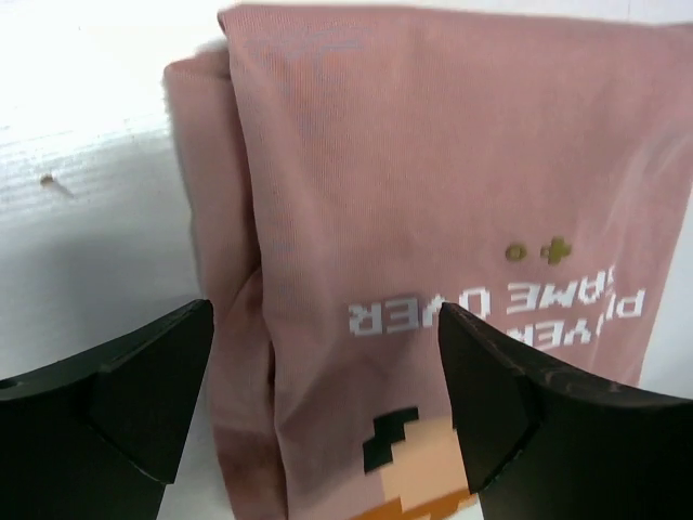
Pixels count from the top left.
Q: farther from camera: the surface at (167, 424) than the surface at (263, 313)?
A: No.
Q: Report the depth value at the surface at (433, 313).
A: 6.2 inches.
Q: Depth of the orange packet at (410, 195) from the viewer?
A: Not found.
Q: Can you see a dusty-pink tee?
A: Yes.
